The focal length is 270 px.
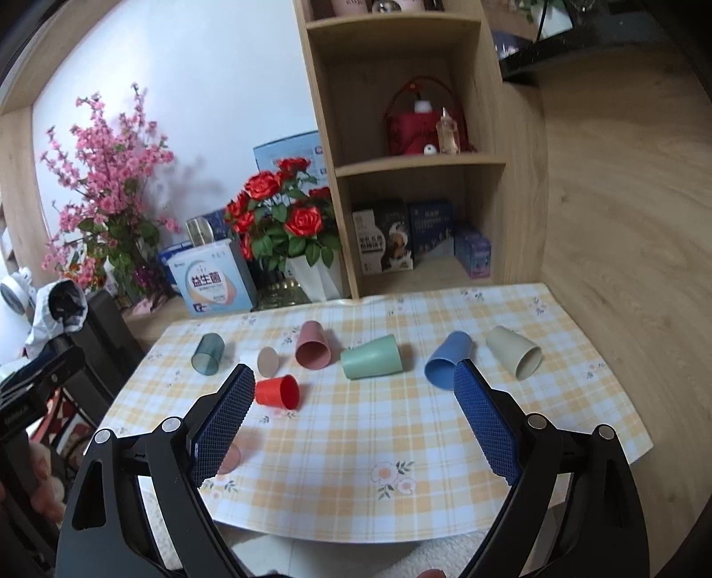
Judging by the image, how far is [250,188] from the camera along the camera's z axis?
1.935 feet

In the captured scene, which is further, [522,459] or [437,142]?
[437,142]

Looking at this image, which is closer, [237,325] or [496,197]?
[496,197]

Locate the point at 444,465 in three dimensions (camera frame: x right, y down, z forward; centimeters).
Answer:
(13.2, 24.1, 32.0)

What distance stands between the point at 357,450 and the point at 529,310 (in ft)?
1.665

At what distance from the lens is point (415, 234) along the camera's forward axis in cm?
89.9

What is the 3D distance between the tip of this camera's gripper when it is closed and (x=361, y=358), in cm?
35.6

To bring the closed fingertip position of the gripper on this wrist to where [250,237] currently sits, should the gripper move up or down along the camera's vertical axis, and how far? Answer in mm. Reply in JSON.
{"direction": "up", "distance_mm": 177}

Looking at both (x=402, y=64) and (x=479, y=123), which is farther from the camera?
(x=402, y=64)

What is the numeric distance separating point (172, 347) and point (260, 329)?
302 millimetres

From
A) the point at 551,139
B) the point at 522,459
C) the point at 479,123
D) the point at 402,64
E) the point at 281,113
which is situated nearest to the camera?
the point at 522,459

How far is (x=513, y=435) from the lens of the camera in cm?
6.3

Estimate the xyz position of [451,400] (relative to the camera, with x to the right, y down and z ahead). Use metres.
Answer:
(0.168, 0.176, 0.417)

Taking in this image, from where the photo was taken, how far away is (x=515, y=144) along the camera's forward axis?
1.586 feet

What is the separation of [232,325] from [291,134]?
0.666 meters

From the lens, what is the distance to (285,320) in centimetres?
71.7

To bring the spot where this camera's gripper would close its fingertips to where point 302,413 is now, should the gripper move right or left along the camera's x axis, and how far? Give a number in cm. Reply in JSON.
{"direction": "left", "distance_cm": 8.6}

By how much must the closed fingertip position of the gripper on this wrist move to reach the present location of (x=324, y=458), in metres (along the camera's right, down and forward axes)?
(-0.042, 0.211, 0.236)

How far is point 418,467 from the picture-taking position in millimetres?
326

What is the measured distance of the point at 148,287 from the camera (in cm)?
102.1

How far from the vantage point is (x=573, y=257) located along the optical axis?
1.557ft

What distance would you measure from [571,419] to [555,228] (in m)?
0.458

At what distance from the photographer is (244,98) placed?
29.48 inches

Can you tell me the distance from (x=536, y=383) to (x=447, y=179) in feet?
2.374

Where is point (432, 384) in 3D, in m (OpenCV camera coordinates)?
(0.143, 0.156, 0.450)

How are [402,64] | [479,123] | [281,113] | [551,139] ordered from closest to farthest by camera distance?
[551,139] → [479,123] → [402,64] → [281,113]

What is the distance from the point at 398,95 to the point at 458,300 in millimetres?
648
